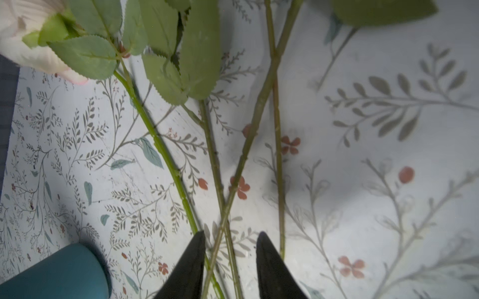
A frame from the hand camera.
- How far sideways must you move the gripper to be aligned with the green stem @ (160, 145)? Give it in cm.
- Left by 6.3 cm
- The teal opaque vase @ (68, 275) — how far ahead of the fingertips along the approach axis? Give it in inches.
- About 1.8 in
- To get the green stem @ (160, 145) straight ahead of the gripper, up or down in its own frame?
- Up
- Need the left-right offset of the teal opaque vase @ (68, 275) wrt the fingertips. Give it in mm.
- Left by 187 mm
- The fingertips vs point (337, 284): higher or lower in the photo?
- Higher
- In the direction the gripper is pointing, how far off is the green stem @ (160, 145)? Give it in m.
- About 0.067 m
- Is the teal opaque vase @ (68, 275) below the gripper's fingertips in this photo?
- Yes
